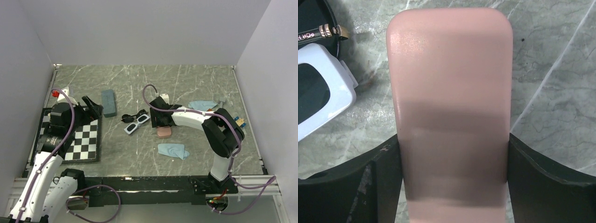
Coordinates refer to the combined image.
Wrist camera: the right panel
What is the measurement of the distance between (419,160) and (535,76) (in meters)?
0.10

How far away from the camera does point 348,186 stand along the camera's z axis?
2.88 inches

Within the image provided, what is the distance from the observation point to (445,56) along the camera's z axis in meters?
0.10

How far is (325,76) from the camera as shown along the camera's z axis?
0.405 feet

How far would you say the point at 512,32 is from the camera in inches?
4.02

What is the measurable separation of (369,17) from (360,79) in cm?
4.2

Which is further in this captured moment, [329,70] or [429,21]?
[329,70]

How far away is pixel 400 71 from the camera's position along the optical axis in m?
0.11

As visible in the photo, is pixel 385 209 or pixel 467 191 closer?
pixel 385 209

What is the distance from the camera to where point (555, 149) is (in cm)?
15.5

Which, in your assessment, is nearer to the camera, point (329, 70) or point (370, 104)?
point (329, 70)

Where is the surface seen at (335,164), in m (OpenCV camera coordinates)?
(-0.089, 0.043, 0.168)

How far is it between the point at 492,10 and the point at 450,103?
0.05 m

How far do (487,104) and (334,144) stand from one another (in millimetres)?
125

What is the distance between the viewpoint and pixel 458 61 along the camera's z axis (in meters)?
0.10

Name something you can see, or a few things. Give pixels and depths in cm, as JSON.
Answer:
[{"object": "pink case", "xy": [450, 83], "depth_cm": 10.9}]

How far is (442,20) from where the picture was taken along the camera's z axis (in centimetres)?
10.2

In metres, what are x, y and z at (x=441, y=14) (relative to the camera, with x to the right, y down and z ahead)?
(-0.003, -0.049, 0.102)
